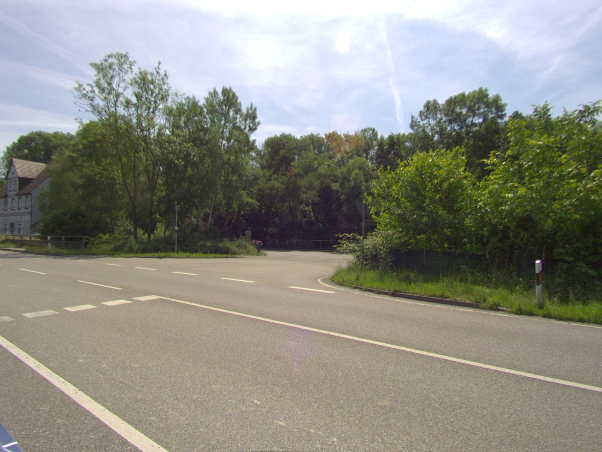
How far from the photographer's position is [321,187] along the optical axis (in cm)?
4484

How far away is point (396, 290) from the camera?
9.64 meters

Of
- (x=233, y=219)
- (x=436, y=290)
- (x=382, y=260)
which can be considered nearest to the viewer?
(x=436, y=290)

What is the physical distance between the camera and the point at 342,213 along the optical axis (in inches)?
1712

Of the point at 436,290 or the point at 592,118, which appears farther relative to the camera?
the point at 592,118

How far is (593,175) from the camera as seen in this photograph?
9530mm

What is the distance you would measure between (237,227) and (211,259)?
21.1 meters

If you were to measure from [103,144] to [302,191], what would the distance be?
71.5 feet

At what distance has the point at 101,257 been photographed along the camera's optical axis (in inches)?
934

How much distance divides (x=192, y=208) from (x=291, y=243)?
528 inches

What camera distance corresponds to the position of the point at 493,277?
1058 cm

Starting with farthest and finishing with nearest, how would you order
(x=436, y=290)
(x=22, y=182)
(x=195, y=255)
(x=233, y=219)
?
(x=22, y=182) → (x=233, y=219) → (x=195, y=255) → (x=436, y=290)

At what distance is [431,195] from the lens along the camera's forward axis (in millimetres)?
13700

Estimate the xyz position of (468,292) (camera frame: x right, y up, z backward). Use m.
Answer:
(4.02, -1.54, -9.31)

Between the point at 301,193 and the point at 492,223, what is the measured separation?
34703mm

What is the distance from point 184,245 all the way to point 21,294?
67.2 feet

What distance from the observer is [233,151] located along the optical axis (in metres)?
34.3

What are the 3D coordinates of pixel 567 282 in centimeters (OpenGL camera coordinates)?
(635, -132, -943)

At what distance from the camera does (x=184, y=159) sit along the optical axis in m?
30.7

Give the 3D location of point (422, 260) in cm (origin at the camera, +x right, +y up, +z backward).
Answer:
(400, -109, -1269)

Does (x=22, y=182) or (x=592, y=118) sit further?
(x=22, y=182)

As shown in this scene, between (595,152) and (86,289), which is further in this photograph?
(595,152)

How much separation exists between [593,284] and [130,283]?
11796 mm
